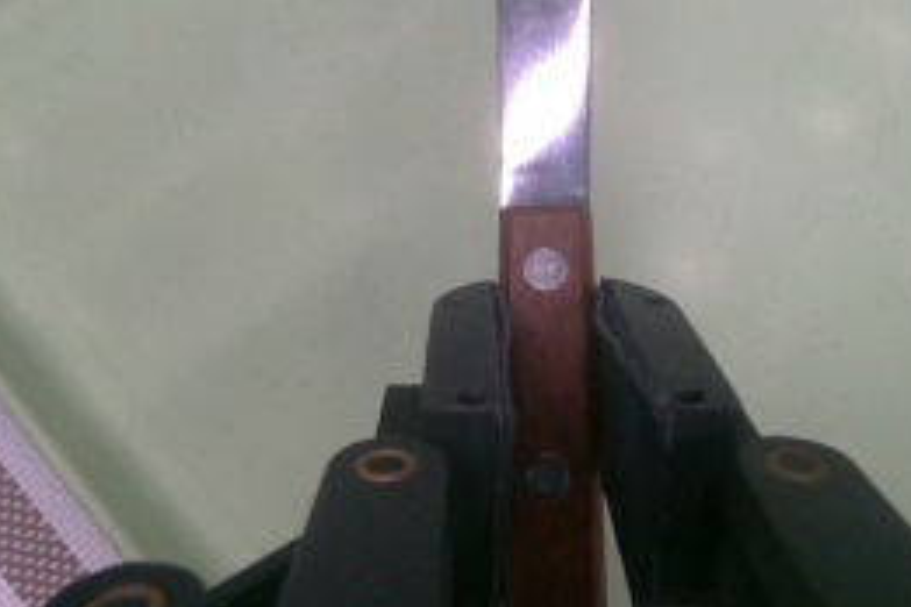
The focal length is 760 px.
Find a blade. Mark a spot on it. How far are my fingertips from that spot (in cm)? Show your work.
Where the fingertips would meet: pixel (536, 354), depth ~ 11.4 cm
Blade: pixel (535, 102), depth ~ 9.7 cm
Forward = object depth - fingertip depth = 9.7 - 11.4 = -1.7 cm
Right of the fingertips ~ -0.1 cm
Down from the fingertips ~ -3.3 cm
Total distance = sqrt(forward**2 + right**2 + down**2) = sqrt((-1.7)**2 + (-0.1)**2 + (-3.3)**2) = 3.7 cm
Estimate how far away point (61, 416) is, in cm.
13.2
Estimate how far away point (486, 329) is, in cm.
8.8
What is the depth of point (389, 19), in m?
0.160
